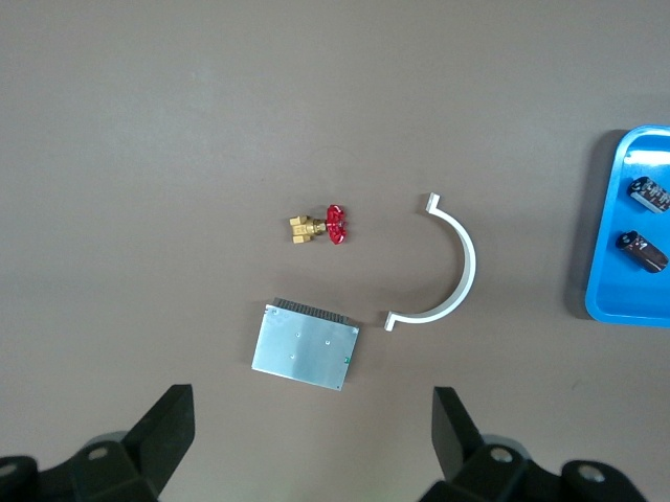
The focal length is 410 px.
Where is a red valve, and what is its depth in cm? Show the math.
Pixel: (336, 214)
Edge pixels: (336, 205), (336, 244)
Apparent size = 244 − 205 = 39 px
True size ≈ 5.0 cm
Distance = focal length × true size ÷ apparent size = 410 × 5.0 ÷ 39 = 52.6 cm
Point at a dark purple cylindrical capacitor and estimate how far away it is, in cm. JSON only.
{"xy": [635, 246], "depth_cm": 53.4}
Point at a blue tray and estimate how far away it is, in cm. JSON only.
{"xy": [624, 295], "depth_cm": 57.5}
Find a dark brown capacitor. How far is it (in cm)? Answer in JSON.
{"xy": [645, 190], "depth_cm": 51.8}
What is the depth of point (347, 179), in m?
0.549
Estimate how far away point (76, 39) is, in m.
0.516
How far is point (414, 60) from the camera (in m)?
0.519
